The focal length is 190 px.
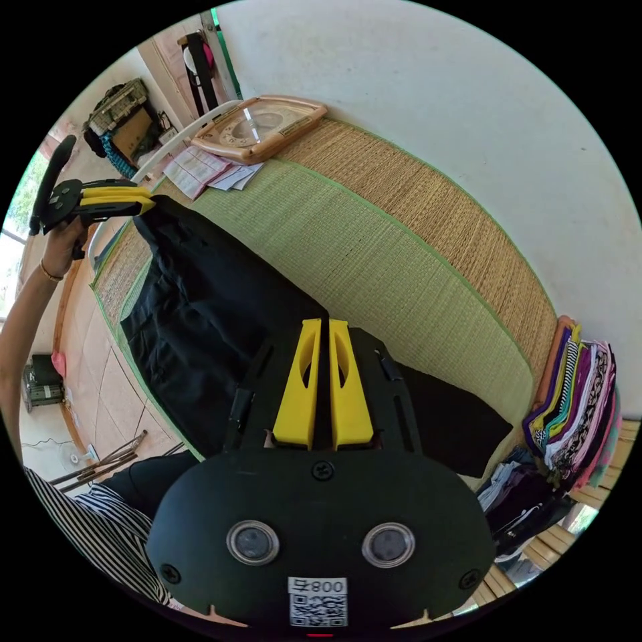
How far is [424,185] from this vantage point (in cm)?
40.9

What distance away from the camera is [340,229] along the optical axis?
1.339 feet

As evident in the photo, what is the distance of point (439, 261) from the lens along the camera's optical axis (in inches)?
15.64

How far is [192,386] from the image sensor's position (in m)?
0.37

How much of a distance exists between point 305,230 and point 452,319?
0.41 m

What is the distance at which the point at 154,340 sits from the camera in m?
0.37

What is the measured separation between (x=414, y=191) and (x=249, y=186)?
0.47 metres

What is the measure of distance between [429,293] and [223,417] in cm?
55.6

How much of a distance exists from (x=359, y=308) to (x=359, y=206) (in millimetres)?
265

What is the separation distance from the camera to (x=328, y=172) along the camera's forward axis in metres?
0.42

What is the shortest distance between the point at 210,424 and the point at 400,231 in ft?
2.15

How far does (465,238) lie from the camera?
1.305 feet

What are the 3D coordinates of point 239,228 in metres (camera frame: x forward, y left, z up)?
(0.415, 0.212, 0.253)

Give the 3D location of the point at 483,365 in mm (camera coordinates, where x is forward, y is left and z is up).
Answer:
(380, -432, -103)

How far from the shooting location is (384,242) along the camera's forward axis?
402 millimetres

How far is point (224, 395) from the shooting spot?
36.6 centimetres

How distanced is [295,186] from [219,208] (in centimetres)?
22.5

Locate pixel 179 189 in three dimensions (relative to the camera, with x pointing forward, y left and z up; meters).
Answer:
(0.431, 0.498, 0.480)
